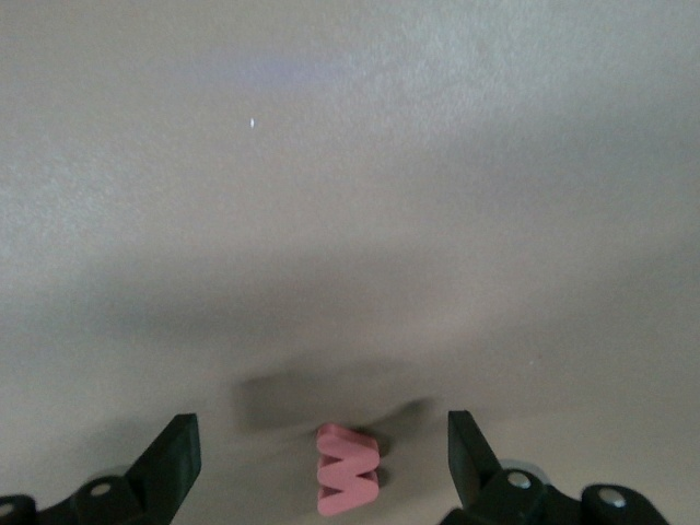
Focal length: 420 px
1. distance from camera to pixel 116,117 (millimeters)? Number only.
143
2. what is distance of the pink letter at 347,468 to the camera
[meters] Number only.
0.161
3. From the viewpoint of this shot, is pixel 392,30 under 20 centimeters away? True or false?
true
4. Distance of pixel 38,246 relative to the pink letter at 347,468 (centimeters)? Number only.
13.9
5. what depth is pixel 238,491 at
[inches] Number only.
6.7
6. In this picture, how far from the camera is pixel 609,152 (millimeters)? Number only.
151
